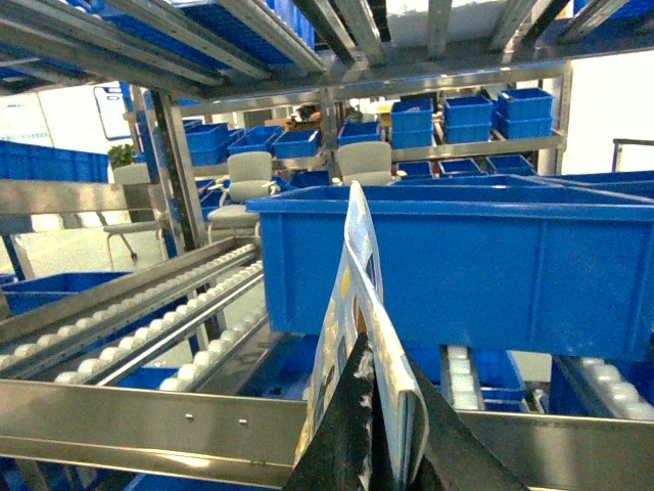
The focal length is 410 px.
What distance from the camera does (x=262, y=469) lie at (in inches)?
15.98

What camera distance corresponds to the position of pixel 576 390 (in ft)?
1.512

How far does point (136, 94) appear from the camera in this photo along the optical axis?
3.603 feet

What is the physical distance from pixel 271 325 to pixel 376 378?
47.0cm

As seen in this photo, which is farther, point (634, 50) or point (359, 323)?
point (634, 50)

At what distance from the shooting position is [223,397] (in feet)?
1.299

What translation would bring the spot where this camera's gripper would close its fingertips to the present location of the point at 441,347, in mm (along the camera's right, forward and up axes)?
(122, 413, -93)

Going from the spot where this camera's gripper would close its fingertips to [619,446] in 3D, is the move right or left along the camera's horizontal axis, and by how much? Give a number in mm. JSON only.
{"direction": "right", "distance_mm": 214}

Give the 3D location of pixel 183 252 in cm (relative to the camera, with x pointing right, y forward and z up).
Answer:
(-46.0, 123.6, 0.8)

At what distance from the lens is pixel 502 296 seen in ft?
1.528

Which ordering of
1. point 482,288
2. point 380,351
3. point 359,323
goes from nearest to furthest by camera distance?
point 380,351 → point 359,323 → point 482,288

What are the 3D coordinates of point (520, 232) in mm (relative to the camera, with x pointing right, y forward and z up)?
(197, 441, 24)

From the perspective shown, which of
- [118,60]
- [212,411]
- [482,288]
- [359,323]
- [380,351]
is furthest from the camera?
[118,60]

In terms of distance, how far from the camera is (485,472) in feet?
0.199

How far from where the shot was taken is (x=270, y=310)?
535mm

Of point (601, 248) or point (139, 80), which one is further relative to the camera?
point (139, 80)

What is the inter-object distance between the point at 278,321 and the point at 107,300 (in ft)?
1.678

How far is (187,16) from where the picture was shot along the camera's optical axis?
745mm

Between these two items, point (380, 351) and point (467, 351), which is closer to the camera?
point (380, 351)

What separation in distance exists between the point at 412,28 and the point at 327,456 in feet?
3.239

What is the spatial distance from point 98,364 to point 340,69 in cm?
89.3

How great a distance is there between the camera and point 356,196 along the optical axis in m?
0.134

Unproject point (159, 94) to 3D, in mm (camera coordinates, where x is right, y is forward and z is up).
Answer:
(-457, 1059, 415)

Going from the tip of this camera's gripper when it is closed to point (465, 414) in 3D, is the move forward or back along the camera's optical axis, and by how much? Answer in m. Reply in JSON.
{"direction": "forward", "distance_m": 0.243}

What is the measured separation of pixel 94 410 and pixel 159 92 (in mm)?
881

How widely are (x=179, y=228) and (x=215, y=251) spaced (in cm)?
12.1

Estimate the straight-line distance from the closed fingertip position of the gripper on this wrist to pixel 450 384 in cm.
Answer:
37.8
